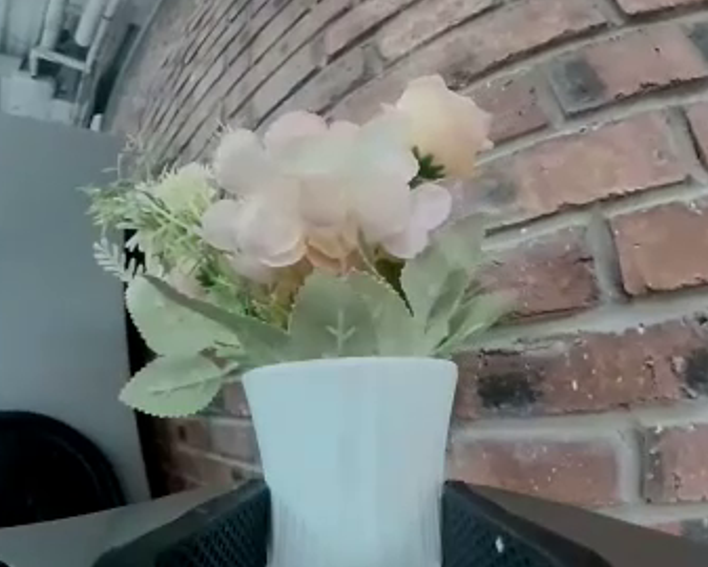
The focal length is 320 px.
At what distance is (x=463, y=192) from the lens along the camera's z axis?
0.685ft

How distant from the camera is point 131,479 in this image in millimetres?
402

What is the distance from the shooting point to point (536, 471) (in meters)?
0.158

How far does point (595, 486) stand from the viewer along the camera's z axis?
135 mm

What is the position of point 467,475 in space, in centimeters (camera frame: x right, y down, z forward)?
(7.8, 12.9, 18.5)

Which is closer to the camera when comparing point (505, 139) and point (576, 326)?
point (576, 326)

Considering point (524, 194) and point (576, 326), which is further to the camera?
point (524, 194)

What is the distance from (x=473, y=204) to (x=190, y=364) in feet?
0.620

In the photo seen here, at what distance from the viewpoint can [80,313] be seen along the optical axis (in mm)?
429

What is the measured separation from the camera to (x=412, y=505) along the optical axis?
74 millimetres

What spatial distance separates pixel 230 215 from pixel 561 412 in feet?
0.637

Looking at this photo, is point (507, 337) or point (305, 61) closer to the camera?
point (507, 337)

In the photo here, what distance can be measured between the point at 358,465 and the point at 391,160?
0.081 metres

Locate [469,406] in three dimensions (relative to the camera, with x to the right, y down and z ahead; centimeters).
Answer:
(7.7, 7.9, 19.2)

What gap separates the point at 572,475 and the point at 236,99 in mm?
554

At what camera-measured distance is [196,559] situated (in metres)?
0.048

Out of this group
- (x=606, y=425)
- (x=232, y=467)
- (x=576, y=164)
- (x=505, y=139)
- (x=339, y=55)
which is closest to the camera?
(x=606, y=425)

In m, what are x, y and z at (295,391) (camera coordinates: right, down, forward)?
(-0.015, 0.028, 0.078)

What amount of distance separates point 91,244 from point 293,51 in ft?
1.492

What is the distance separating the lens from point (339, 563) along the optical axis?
0.066 meters

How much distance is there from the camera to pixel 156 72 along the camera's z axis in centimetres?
76.8

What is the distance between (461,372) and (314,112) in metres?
0.282

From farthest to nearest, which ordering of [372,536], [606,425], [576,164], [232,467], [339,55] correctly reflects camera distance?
[232,467] → [339,55] → [576,164] → [606,425] → [372,536]
